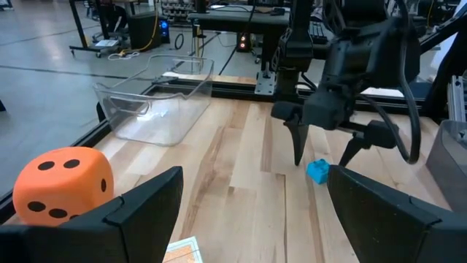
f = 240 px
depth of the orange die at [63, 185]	0.26 m.
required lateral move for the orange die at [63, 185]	Left.
